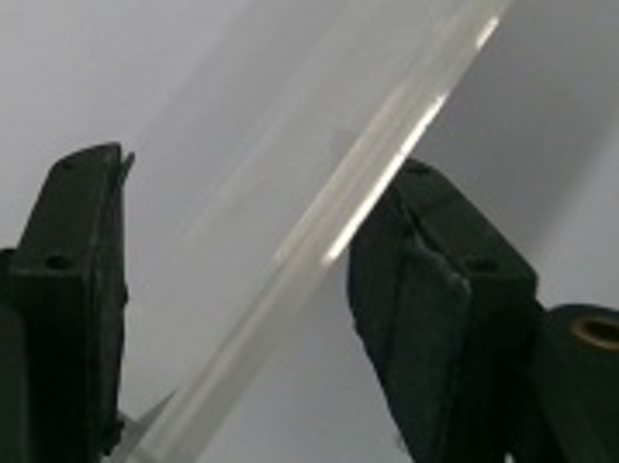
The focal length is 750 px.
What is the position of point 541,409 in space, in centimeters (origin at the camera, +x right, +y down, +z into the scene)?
(2.1, 1.6, 7.6)

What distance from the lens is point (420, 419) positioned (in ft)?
0.293

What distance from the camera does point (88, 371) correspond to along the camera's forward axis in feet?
0.252

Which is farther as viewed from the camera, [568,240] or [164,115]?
[164,115]

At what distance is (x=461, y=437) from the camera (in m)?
0.084

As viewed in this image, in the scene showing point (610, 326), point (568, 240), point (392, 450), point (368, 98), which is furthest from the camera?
point (368, 98)

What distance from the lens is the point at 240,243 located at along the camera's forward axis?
0.308 m

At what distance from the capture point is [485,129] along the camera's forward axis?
0.318 metres

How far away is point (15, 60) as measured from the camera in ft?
1.191

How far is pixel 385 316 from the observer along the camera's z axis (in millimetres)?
97

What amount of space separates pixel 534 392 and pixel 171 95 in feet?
0.949

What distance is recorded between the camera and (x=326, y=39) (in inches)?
13.57

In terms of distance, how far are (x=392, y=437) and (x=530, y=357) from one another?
20.4cm

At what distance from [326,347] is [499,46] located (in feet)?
0.487

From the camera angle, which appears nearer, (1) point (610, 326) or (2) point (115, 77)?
(1) point (610, 326)

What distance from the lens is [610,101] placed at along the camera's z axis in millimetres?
317

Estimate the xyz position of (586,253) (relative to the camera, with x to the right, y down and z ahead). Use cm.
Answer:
(9.6, 0.7, 29.3)

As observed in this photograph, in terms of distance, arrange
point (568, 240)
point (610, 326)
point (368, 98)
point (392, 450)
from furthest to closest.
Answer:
point (368, 98)
point (568, 240)
point (392, 450)
point (610, 326)

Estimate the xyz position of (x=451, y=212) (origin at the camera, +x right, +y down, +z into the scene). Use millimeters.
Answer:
(15, -2, 90)

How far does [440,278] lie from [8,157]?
30.2 centimetres

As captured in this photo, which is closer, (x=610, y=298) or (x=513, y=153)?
(x=610, y=298)

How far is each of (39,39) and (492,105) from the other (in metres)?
0.222

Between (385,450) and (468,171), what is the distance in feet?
0.368
